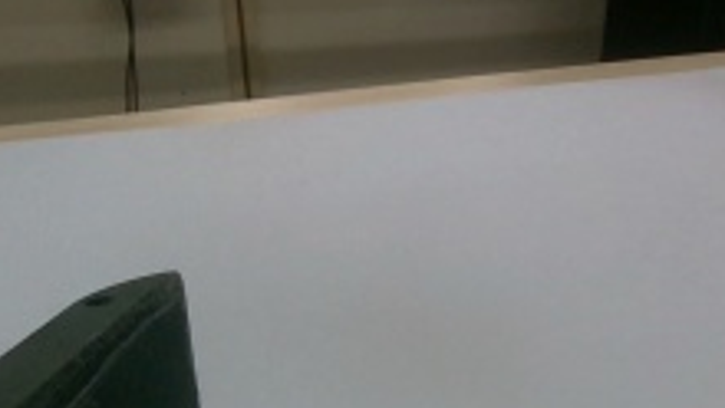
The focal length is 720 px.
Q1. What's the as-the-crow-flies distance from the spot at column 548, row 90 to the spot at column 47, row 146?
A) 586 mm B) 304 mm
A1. B

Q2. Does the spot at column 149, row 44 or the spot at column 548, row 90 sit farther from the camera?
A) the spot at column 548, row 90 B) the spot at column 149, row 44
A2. B

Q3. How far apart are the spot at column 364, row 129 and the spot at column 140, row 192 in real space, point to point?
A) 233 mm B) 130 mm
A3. B

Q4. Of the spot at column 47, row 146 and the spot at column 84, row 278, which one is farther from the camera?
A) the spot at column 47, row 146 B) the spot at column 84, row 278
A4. A

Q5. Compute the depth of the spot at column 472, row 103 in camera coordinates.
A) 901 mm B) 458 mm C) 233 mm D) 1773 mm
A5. B

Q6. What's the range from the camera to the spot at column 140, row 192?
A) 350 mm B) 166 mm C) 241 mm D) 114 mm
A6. A

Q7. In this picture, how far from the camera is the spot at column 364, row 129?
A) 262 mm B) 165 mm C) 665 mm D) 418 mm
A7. D

